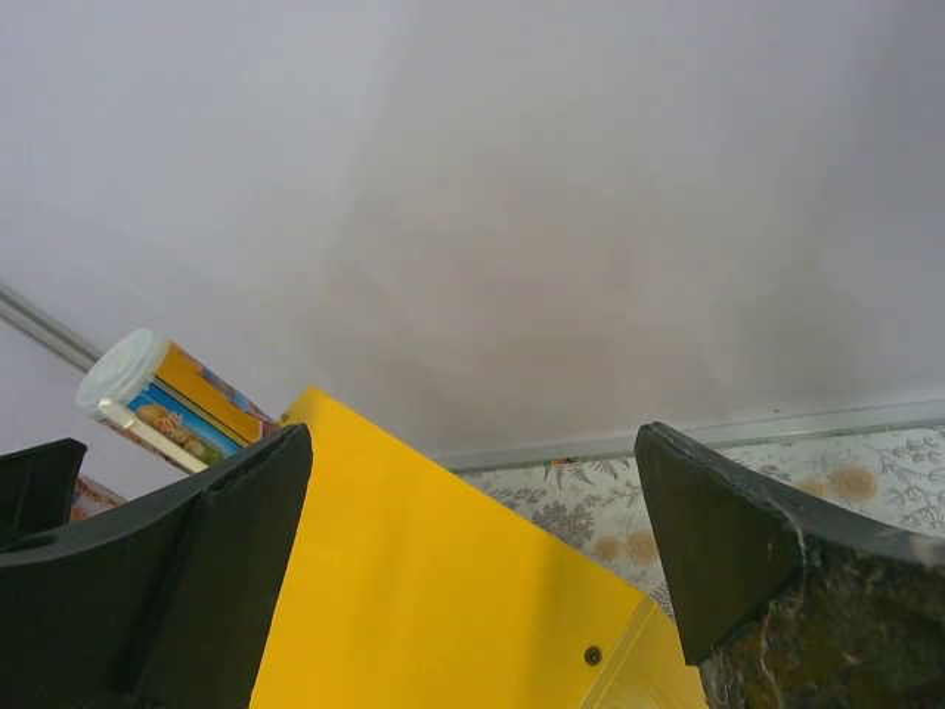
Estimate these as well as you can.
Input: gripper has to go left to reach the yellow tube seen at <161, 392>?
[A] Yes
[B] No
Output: A
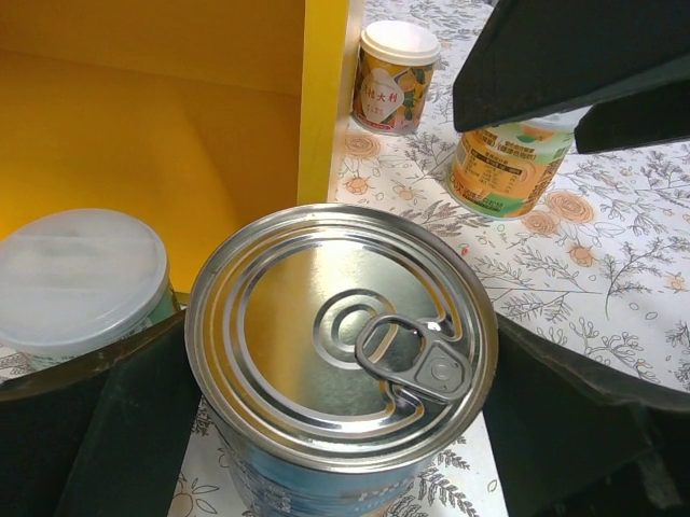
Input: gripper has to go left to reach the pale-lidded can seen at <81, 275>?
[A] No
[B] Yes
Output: B
